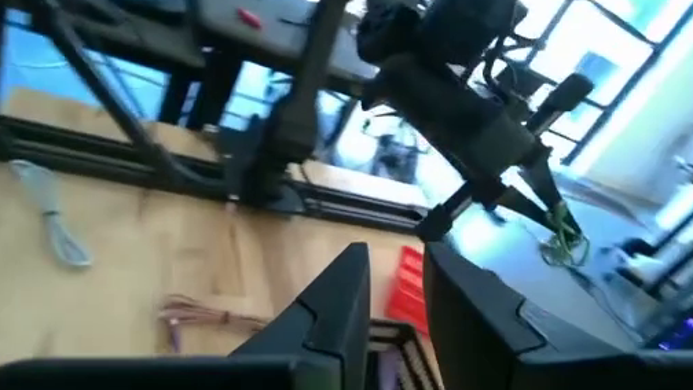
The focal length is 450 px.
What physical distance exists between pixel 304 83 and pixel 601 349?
61.5 cm

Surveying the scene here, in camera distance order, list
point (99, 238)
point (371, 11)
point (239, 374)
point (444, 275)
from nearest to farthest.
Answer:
point (239, 374), point (444, 275), point (371, 11), point (99, 238)

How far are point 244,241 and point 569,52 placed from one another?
16.302ft

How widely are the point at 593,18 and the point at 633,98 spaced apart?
1096 millimetres

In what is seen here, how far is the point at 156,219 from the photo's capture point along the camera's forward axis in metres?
0.599

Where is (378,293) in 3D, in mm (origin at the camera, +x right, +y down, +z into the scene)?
(50, 149, 680)

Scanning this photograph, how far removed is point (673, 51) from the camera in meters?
4.579

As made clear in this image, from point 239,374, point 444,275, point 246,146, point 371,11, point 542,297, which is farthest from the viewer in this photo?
point 542,297

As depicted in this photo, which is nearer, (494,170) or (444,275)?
(444,275)

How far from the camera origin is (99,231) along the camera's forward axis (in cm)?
54.0

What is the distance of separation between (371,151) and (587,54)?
3209mm

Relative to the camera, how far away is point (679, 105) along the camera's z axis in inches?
187.89

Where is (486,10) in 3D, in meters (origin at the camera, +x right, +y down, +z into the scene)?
(0.104, -0.138, 0.325)

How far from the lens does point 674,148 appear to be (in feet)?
16.368

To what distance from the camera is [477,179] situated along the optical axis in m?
0.360

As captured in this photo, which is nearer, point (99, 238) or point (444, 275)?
point (444, 275)

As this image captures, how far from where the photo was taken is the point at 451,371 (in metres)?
0.083

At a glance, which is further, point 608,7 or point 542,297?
point 608,7

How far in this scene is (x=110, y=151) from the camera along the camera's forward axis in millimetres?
640

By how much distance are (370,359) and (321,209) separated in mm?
294

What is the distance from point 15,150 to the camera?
1.829 ft

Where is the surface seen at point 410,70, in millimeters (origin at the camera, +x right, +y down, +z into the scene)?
(54, -106, 373)

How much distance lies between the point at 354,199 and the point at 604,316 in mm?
2841
